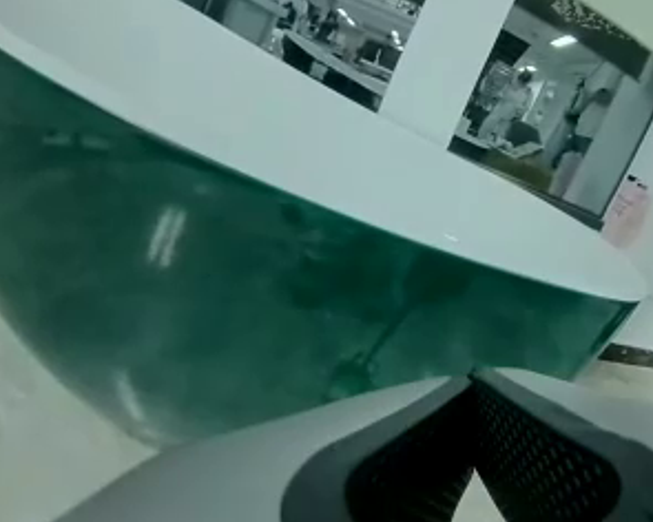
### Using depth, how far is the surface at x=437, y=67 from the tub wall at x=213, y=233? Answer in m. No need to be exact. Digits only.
0.70

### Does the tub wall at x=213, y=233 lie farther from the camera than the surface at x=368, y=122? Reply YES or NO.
NO

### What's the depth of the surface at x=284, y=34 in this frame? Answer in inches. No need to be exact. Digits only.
43

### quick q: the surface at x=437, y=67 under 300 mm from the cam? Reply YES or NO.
NO

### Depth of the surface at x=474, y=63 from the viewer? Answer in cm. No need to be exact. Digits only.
66

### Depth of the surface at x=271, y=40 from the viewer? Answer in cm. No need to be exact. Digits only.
111

